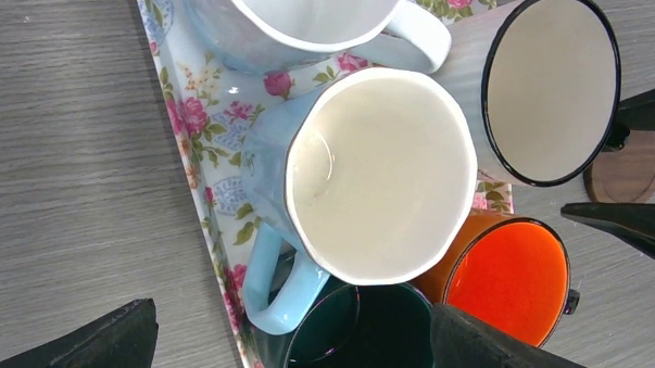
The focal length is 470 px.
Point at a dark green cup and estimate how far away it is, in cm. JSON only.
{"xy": [349, 367], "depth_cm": 29.4}
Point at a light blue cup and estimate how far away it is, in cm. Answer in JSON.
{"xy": [359, 153], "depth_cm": 24.6}
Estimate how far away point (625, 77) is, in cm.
36.7
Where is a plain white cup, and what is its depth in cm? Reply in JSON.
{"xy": [278, 43], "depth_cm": 17.8}
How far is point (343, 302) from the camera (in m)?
0.306
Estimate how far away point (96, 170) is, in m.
0.247
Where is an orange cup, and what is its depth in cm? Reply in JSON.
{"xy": [500, 275], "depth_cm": 28.9}
